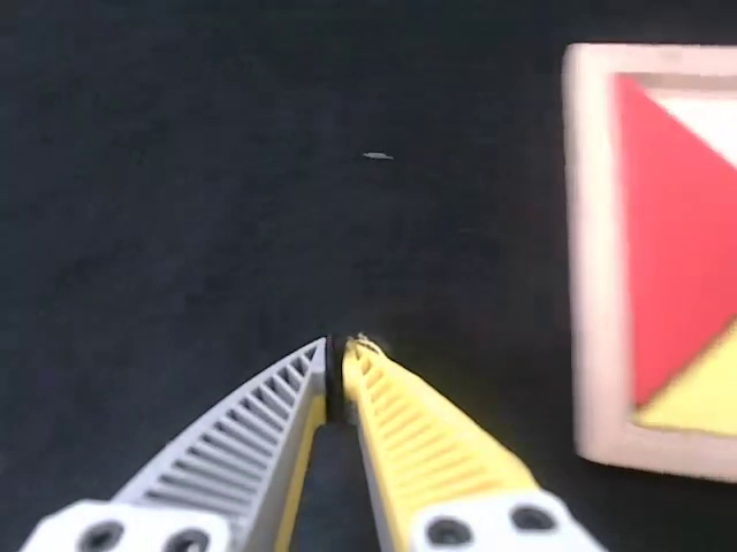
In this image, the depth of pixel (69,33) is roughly 19 cm.
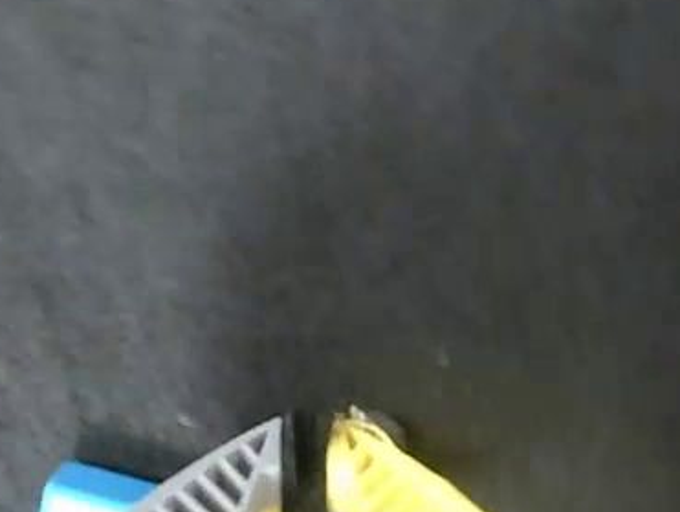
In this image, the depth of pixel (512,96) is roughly 9 cm.
